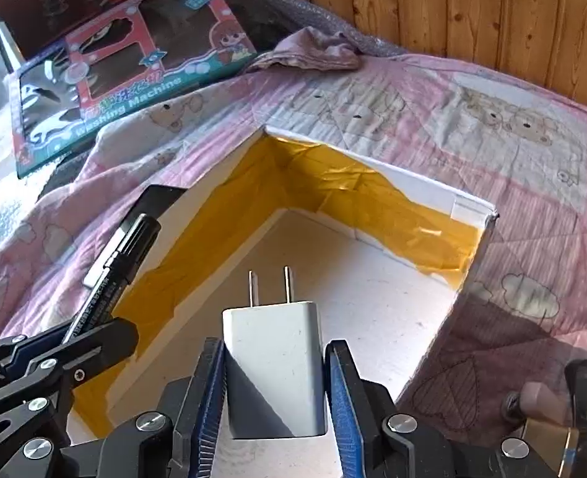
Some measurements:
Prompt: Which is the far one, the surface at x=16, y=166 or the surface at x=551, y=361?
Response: The surface at x=16, y=166

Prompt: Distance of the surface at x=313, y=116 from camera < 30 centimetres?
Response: No

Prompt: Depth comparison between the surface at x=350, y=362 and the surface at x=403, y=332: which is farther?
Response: The surface at x=403, y=332

